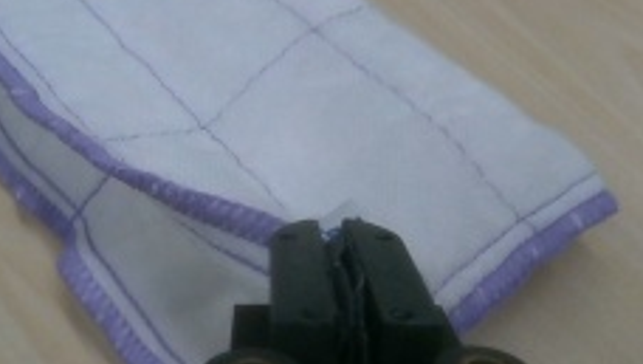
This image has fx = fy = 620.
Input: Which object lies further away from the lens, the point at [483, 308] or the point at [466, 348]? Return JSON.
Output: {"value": "point at [483, 308]"}
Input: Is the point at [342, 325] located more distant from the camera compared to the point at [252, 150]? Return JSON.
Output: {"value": false}
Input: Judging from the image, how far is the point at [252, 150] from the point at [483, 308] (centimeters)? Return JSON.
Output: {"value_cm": 7.9}
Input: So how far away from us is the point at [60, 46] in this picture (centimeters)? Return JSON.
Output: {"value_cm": 19.5}
